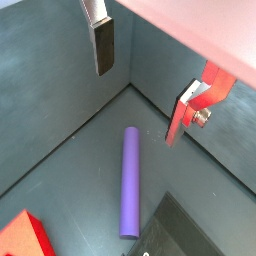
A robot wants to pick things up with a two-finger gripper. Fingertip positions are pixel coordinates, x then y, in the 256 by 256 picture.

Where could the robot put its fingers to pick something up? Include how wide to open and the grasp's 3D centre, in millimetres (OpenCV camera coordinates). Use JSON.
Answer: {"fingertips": [[116, 178], [144, 180]], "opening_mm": 52, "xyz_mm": [10, 70, 290]}

